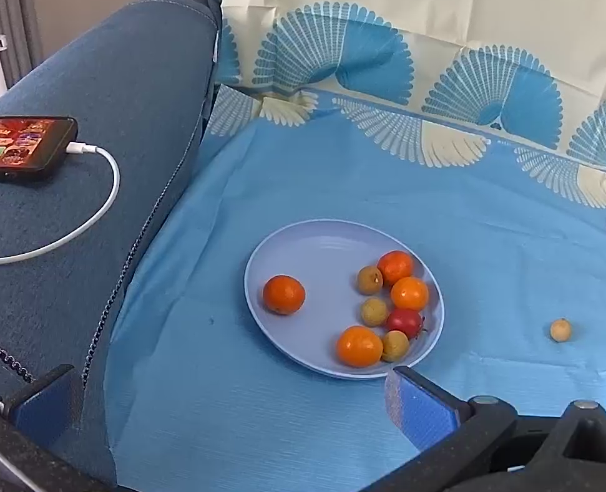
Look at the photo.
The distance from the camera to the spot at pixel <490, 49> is 66.3cm.
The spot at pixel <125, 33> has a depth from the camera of 51.2cm.
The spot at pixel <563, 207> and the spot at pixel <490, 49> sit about 27.2cm from each other.
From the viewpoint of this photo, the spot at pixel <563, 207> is 63.0cm away.
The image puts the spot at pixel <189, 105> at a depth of 54.7cm.
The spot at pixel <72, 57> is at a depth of 43.9cm.
